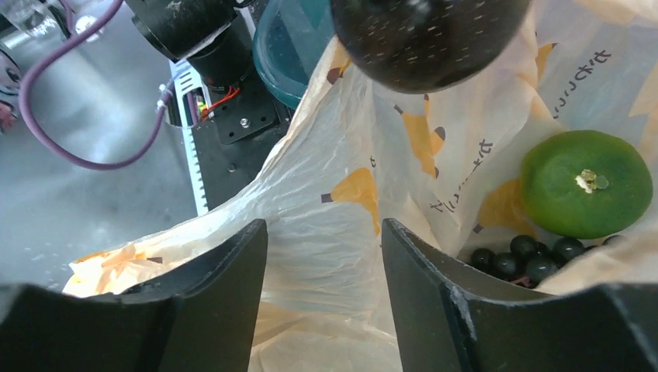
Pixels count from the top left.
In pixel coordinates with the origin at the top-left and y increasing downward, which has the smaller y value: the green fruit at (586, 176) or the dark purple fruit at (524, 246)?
the green fruit
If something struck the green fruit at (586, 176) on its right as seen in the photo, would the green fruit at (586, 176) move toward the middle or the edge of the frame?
the middle
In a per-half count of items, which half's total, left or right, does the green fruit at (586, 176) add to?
right
